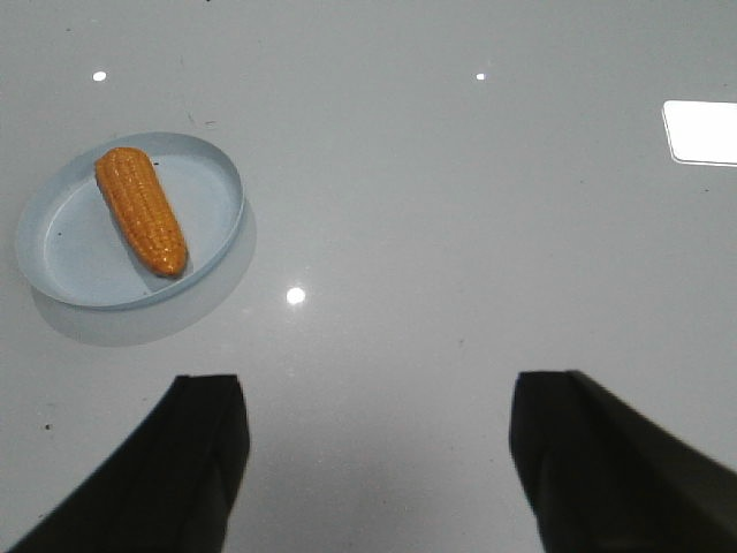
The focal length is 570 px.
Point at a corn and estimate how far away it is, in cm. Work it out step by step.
Location: (129, 184)
Edges: (119, 225), (167, 201)
Size in pixels = sqrt((167 - 119)^2 + (225 - 201)^2) = 54 px
True size: about 4.0 cm
Distance = focal length * true size / size in pixels = 570 * 4.0 / 54 = 42.2 cm
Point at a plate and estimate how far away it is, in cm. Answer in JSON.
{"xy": [75, 258], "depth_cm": 46.5}
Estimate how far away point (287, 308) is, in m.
0.426
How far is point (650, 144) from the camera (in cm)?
49.8
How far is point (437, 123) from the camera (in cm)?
52.9
